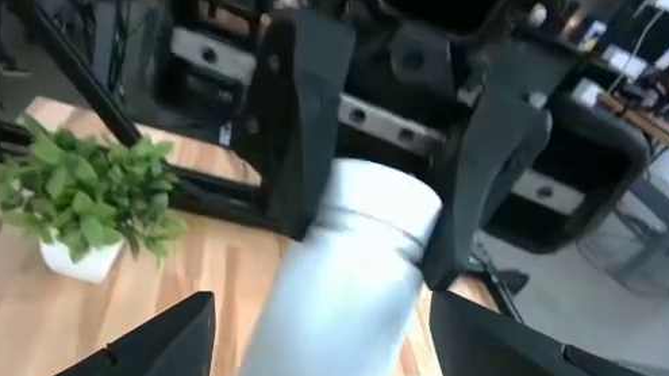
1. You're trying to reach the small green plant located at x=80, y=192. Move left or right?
That's left.
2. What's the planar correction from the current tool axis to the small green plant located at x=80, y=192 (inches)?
It's 7in to the left and 1in down in the gripper's frame.
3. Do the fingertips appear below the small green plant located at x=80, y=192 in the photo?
Yes.
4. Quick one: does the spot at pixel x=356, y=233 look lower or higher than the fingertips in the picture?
In the picture, the spot at pixel x=356, y=233 appears higher than the fingertips.
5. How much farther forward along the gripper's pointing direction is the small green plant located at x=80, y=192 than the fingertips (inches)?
9in more.
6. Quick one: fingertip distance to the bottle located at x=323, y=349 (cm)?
Distance is 1cm.
